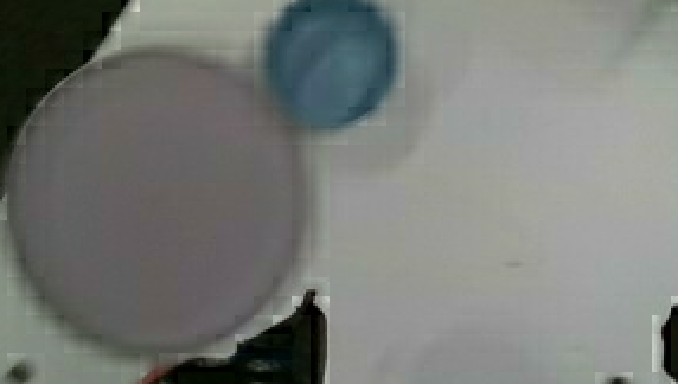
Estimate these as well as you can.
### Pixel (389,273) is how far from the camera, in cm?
59.8 centimetres

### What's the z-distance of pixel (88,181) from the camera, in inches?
21.8 inches

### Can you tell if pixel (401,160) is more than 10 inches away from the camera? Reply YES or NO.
YES

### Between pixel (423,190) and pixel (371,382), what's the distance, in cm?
16.2 centimetres

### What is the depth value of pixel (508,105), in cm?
60.2 centimetres

